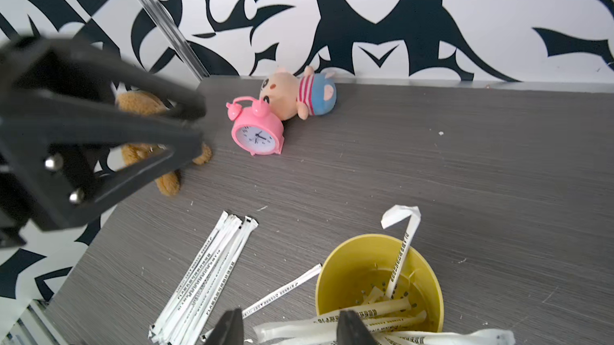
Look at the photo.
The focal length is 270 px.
[request] How wide is the pink alarm clock, for grasping purposes in millimeters?
[reply] 98
[request] What's the camera depth reading for the pink alarm clock in millimeters?
[reply] 537
